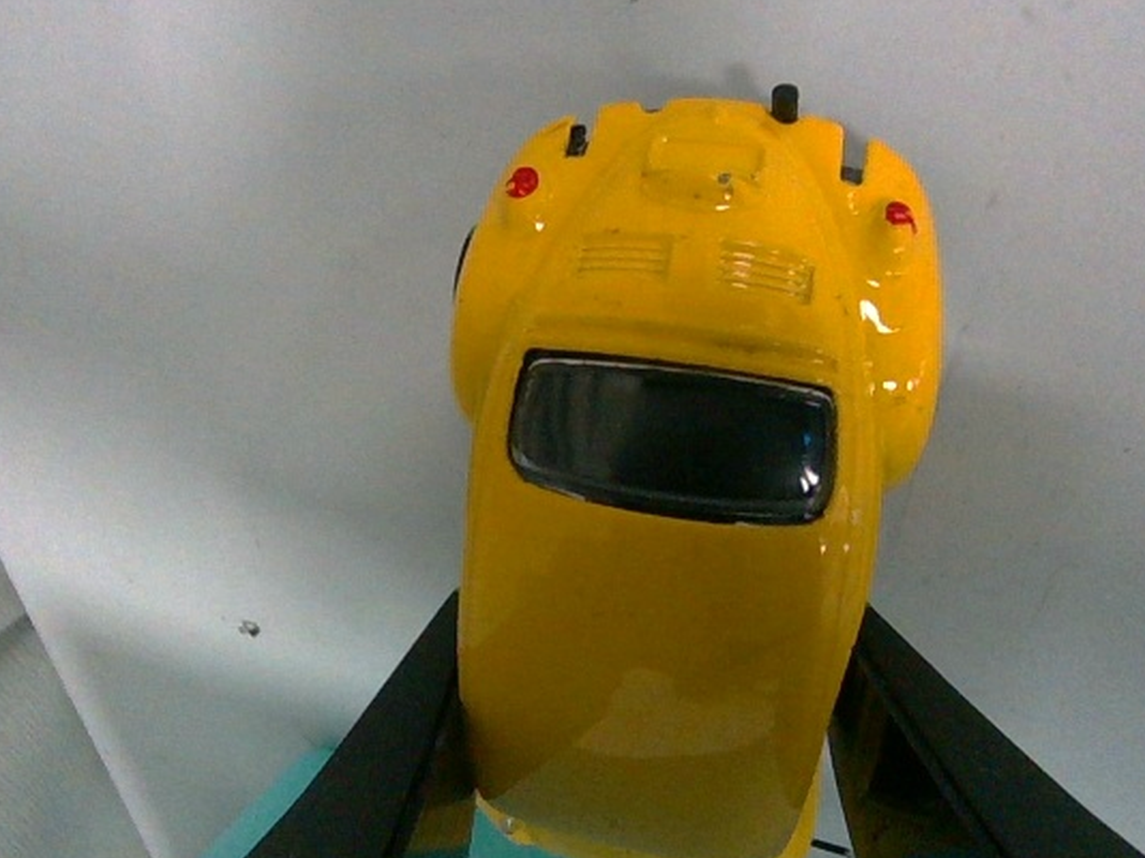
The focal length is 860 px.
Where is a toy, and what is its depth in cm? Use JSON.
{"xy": [697, 316], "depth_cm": 6.9}
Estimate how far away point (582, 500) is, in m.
0.07
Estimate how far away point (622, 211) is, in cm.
7.6
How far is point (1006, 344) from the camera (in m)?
0.10
